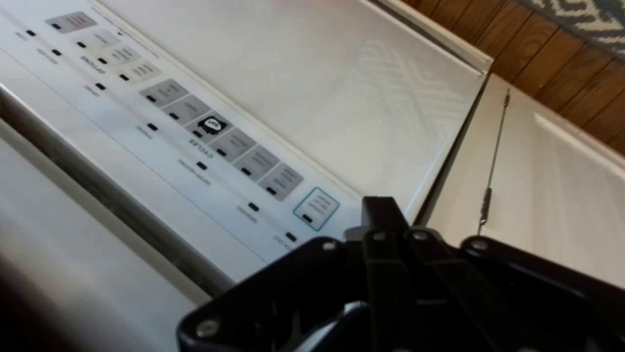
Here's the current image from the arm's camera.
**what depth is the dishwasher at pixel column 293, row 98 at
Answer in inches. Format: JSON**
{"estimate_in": 11.1}

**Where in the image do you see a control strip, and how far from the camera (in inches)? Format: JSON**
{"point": [178, 149], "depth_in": 7.6}

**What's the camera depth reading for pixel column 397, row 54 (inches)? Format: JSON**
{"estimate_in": 19.2}

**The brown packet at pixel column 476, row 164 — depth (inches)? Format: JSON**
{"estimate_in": null}

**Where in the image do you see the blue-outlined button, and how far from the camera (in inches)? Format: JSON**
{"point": [318, 209], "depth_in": 7.9}

